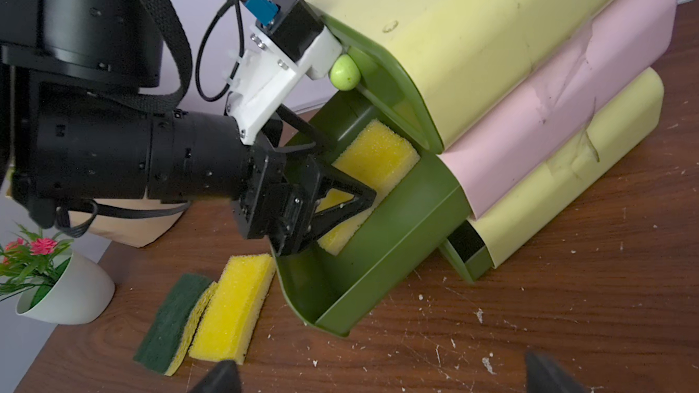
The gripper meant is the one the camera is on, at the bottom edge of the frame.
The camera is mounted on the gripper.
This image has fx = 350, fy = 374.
(1) Where does the sponge seen at (221, 341) sit, left or right, with respect to the gripper?
Solution: left
(2) Along the approach direction, how far is the sponge seen at (221, 341) past the fingertips, in centimetres? Digits only.
Solution: 21.1
